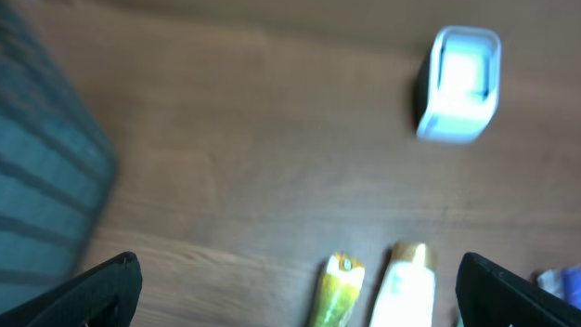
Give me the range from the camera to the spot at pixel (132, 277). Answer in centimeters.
9.3 cm
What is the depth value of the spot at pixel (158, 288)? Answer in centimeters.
34.7 cm
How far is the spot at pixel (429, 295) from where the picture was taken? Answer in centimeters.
31.6 cm
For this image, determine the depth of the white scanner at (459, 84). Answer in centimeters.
40.3 cm
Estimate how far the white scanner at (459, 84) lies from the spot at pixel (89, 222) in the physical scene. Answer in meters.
0.492 m
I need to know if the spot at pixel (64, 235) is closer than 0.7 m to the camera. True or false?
True
